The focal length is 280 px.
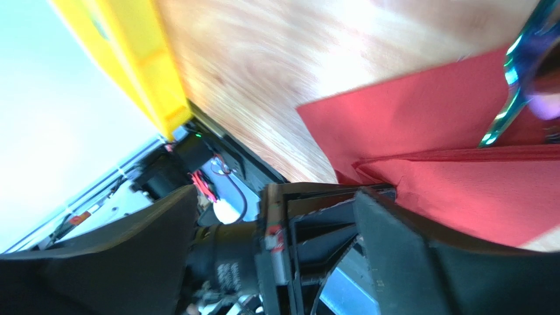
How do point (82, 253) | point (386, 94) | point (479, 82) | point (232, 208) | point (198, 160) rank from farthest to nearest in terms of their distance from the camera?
point (232, 208) > point (198, 160) > point (386, 94) > point (479, 82) > point (82, 253)

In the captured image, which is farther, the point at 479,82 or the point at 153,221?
the point at 479,82

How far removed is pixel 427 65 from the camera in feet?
0.43

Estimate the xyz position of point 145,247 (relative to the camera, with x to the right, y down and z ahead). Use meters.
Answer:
(-0.042, 0.029, 0.089)

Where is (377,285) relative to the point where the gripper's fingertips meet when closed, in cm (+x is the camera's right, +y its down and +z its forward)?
(4.2, 3.5, -3.6)

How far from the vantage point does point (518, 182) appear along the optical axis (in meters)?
0.13

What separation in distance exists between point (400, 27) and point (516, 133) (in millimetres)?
67

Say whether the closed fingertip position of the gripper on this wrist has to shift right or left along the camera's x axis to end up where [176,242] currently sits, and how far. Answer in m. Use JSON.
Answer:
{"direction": "left", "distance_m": 0.041}

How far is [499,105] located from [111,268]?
152 mm

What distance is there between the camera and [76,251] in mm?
63

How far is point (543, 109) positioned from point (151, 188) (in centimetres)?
44.7

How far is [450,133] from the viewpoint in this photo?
0.14m

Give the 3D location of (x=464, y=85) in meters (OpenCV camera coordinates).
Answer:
(0.083, -0.031, 0.123)

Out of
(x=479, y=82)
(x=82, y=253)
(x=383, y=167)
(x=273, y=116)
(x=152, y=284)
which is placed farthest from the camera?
(x=273, y=116)

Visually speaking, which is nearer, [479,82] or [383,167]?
[479,82]

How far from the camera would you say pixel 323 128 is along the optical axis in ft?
0.75

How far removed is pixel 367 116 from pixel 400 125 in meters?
0.02

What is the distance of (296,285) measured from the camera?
0.20 metres

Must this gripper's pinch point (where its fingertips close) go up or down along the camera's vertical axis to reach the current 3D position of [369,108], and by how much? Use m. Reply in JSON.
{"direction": "up", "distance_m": 0.047}

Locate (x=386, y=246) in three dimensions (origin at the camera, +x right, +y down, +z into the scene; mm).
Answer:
(41, 34, 104)

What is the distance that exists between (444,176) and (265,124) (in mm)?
189

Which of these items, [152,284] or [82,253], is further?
[152,284]

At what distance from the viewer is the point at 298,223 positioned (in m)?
0.20

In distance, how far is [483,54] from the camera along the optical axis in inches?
4.31

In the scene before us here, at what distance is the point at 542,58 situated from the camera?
95mm

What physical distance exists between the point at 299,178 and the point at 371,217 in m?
0.22

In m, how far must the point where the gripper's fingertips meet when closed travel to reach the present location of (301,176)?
0.19
